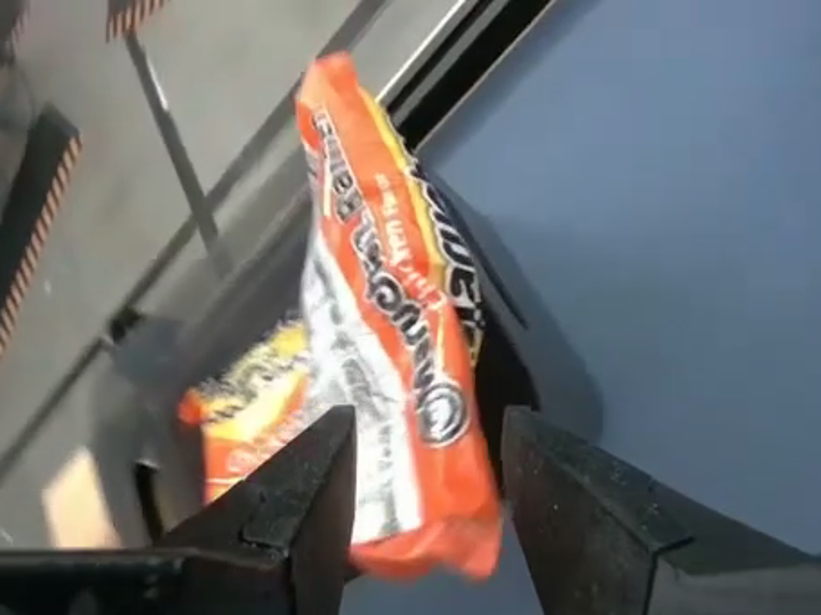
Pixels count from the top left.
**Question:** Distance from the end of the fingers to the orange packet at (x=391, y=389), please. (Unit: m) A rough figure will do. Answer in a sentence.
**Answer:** It measures 0.03 meters.

